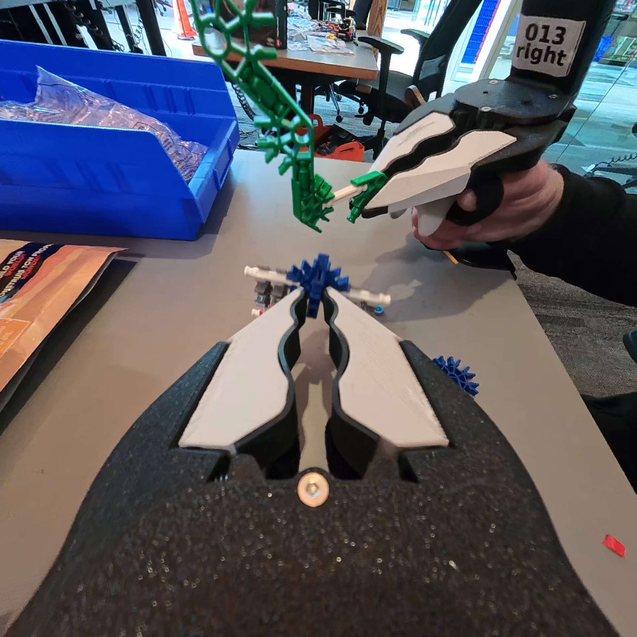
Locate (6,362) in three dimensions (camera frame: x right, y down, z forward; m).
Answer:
(-0.192, 0.027, 0.164)

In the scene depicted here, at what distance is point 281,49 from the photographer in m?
1.146

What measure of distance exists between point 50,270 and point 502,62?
487.2 centimetres

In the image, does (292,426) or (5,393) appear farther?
(5,393)

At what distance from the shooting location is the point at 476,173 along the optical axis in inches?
6.21

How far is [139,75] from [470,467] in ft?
1.576

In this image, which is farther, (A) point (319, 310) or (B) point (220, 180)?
(B) point (220, 180)

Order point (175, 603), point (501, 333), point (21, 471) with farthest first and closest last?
1. point (501, 333)
2. point (21, 471)
3. point (175, 603)

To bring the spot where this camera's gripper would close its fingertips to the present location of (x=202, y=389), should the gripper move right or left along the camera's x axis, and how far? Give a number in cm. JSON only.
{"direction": "left", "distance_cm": 3.3}

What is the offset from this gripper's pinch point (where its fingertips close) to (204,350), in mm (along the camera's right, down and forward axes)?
(-87, 40, 52)

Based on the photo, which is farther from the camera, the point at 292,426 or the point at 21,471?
the point at 21,471

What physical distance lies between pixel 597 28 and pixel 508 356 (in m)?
0.209

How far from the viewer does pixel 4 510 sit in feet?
0.456

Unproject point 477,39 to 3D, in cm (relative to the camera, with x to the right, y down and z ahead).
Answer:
(200.8, -351.3, 336.7)

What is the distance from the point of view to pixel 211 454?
61 millimetres

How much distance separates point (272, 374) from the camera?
0.082 meters

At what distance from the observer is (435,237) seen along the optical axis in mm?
247

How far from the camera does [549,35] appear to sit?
164mm

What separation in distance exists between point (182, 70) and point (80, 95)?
0.112 m

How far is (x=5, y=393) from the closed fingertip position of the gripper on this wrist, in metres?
0.201

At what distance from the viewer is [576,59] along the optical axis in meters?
0.164

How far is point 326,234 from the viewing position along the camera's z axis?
0.303 meters

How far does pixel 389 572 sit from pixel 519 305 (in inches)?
11.47

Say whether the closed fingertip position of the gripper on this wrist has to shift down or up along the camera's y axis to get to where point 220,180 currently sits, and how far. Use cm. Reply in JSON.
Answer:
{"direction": "up", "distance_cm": 13.6}

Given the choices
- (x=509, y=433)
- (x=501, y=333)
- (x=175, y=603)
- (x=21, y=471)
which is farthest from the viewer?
(x=501, y=333)

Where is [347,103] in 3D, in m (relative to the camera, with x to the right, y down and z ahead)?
(0.297, -2.195, 2.731)

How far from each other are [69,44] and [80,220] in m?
3.261
